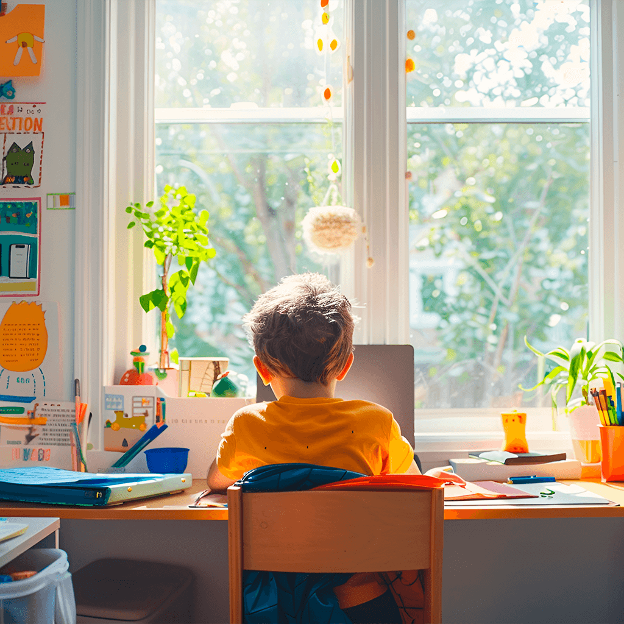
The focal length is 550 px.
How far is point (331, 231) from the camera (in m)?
1.71
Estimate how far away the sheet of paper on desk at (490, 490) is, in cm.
132.9
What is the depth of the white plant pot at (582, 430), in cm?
162.3
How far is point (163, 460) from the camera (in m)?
1.50
